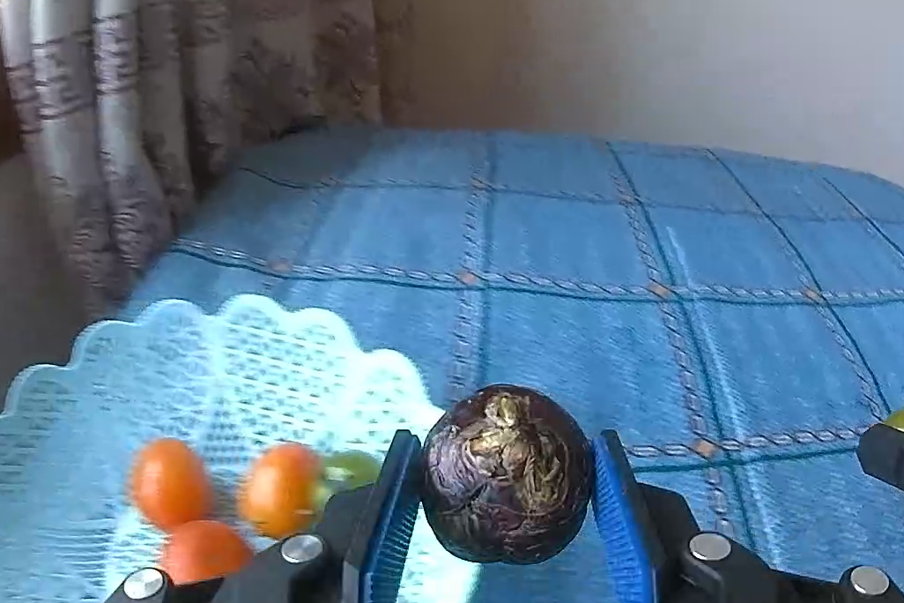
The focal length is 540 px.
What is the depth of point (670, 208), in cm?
44.1
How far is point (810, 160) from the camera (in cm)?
117.3
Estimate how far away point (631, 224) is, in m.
0.41
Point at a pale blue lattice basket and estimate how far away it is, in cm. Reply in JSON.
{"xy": [181, 371], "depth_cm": 22.3}
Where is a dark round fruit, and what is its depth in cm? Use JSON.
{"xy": [509, 474], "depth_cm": 10.5}
